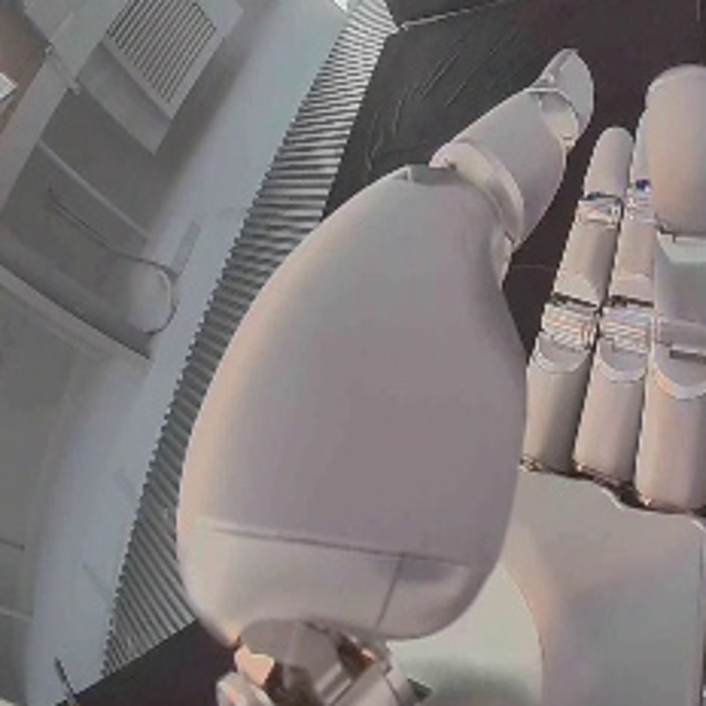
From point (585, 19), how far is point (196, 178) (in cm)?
181.1

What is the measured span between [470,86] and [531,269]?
22.75 inches

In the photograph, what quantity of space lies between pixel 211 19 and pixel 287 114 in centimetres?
67.1

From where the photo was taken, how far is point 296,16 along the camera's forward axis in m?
2.037

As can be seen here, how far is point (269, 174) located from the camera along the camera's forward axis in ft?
5.475

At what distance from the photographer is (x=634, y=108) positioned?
702 mm

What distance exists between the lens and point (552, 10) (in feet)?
3.158

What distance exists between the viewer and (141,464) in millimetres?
1613

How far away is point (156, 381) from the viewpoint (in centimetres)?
172.9

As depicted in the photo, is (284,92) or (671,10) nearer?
(671,10)

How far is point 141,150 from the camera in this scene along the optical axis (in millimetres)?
1851

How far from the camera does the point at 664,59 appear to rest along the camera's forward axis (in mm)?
669

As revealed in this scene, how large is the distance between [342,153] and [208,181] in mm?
859

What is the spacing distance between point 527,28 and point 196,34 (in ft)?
5.350

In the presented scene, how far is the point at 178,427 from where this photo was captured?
1519 mm

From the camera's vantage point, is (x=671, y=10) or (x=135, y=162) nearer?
(x=671, y=10)

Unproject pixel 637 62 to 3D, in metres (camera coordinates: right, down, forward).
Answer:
(0.678, -0.564, 0.733)

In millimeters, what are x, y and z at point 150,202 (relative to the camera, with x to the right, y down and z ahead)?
(-1017, -524, 1934)

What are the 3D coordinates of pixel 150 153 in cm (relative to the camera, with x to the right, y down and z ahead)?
(-103.1, -70.2, 188.8)

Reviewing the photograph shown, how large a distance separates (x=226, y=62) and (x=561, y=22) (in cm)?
174.3
